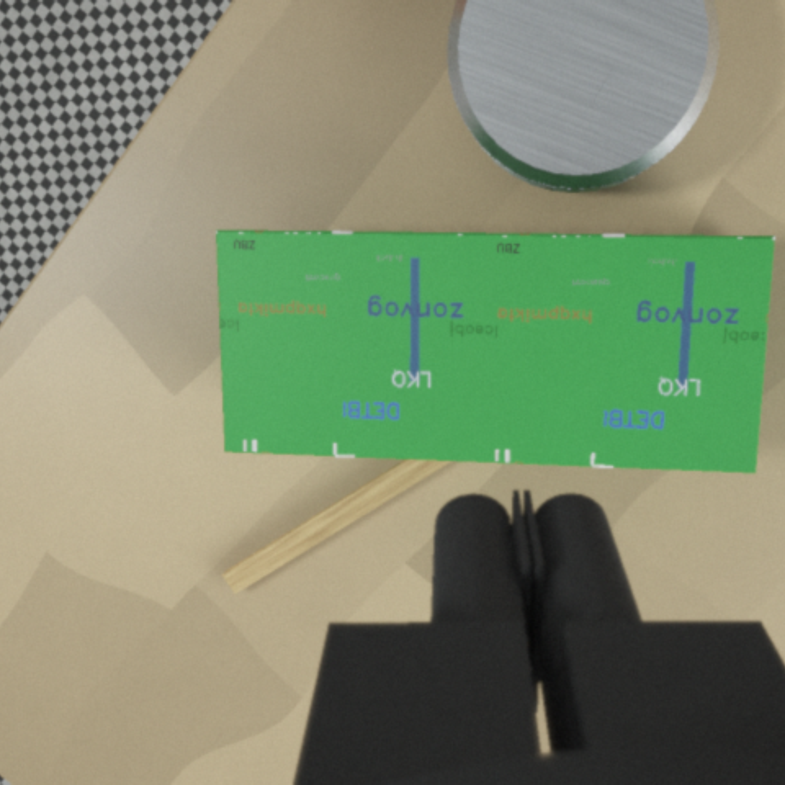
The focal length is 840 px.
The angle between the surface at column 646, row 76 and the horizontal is 0°.
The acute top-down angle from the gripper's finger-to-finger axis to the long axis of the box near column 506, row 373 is 1°.
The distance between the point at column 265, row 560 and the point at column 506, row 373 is 14.1 cm.
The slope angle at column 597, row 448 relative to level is 0°.
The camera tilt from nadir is 15°.
